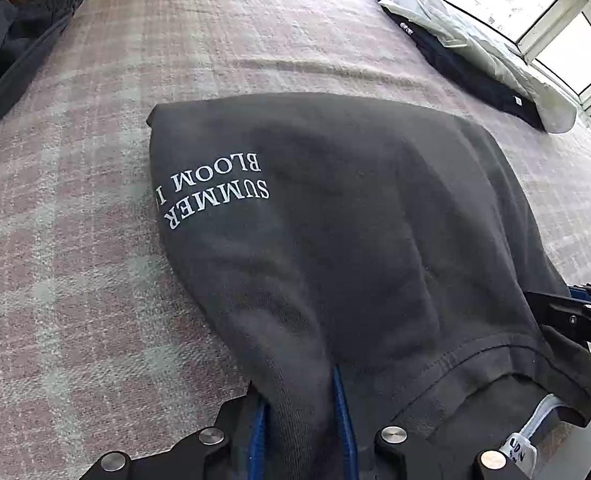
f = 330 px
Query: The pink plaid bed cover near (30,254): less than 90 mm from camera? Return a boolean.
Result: False
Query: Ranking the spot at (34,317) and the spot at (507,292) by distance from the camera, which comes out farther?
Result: The spot at (507,292).
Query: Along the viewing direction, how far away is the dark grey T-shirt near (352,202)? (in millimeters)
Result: About 142 mm.
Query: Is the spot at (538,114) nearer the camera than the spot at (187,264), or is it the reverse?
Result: The spot at (187,264).
